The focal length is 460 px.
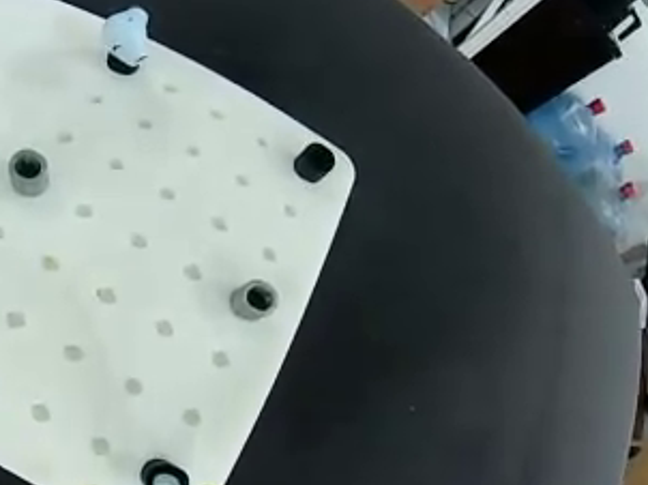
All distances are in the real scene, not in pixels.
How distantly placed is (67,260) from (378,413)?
12.2 centimetres

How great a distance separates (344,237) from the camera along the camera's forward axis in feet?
0.585

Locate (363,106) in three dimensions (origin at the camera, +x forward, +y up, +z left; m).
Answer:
(0.212, 0.065, -0.022)

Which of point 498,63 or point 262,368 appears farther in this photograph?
point 498,63

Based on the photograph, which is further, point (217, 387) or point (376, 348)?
point (376, 348)

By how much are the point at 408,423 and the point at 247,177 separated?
0.112 meters

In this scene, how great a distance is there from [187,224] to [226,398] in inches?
2.21

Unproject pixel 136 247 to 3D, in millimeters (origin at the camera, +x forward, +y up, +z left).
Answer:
(129, -1, 56)

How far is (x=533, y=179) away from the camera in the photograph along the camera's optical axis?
285 millimetres

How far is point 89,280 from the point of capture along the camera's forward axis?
0.389 ft

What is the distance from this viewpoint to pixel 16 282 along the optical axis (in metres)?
0.107

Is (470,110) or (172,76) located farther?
(470,110)

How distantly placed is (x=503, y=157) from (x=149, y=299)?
0.232m

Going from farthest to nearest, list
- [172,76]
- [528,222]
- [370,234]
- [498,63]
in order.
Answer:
[498,63]
[528,222]
[370,234]
[172,76]

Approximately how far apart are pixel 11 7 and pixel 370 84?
0.543 ft

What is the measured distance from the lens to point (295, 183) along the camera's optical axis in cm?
16.6

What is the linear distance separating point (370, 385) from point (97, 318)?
101mm

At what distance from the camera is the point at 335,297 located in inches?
6.59

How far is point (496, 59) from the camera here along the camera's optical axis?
1.560 m

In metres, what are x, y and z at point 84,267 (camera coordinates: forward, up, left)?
(0.119, -0.006, 0.069)

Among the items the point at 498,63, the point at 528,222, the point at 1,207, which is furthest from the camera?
the point at 498,63

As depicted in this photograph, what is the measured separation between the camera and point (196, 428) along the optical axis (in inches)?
4.79

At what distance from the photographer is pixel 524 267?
0.245m
